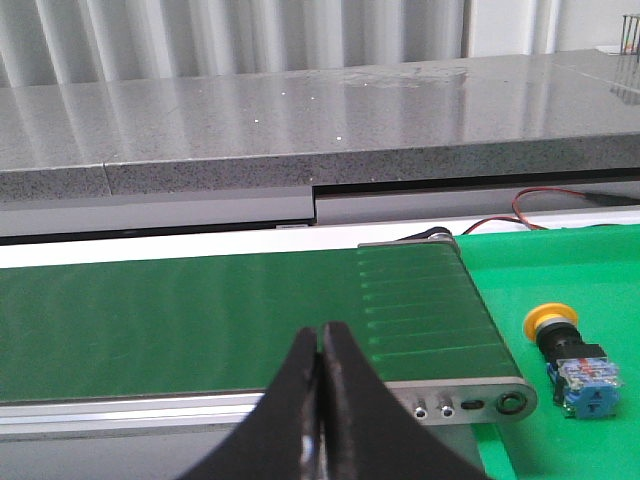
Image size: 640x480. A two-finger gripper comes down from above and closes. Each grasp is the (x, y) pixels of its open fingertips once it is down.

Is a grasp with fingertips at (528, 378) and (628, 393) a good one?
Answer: Yes

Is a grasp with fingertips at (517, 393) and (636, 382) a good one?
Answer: Yes

